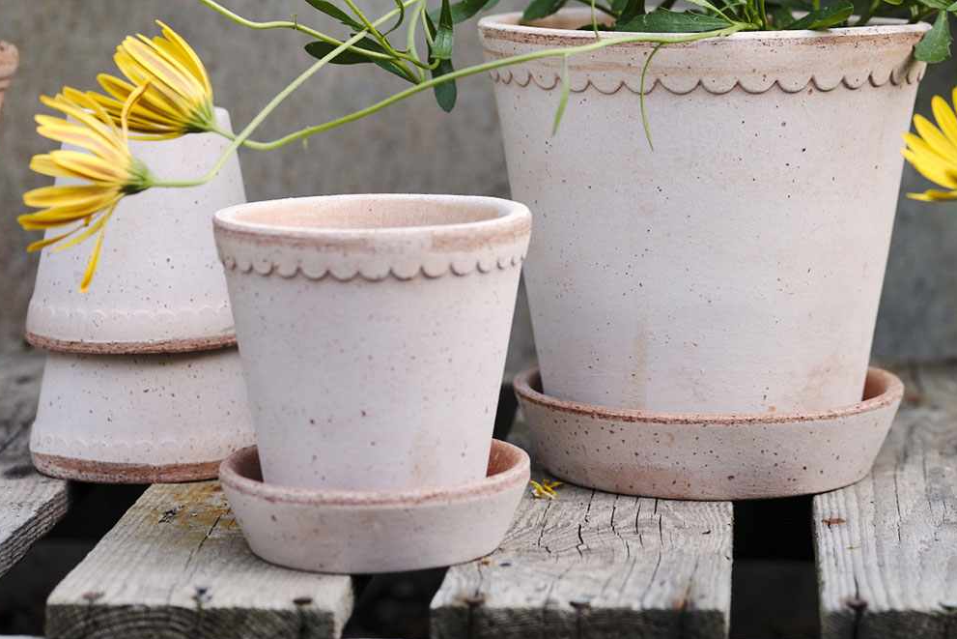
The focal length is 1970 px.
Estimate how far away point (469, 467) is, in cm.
76.7
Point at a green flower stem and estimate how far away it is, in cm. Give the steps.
Pixel: (495, 66)
Edges: (250, 145), (727, 29)
Apparent span = sqrt((727 - 250)^2 + (145 - 29)^2) = 491 px
Real span ≈ 19.2 cm
Depth = focal length * real span / apparent span = 1970 * 19.2 / 491 = 77.0 cm
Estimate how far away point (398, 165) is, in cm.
110.9
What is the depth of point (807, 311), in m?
0.834
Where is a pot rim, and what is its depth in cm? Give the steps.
Pixel: (750, 37)
Edges: (479, 24), (920, 33)
Apparent span = sqrt((920 - 479)^2 + (33 - 24)^2) = 441 px
Real span ≈ 18.5 cm
Depth = focal length * real span / apparent span = 1970 * 18.5 / 441 = 82.6 cm
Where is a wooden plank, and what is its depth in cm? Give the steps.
Pixel: (191, 584)
Edges: (68, 574), (351, 599)
Apparent span = sqrt((351 - 68)^2 + (599 - 574)^2) = 284 px
Real span ≈ 10.6 cm
Depth = focal length * real span / apparent span = 1970 * 10.6 / 284 = 73.5 cm
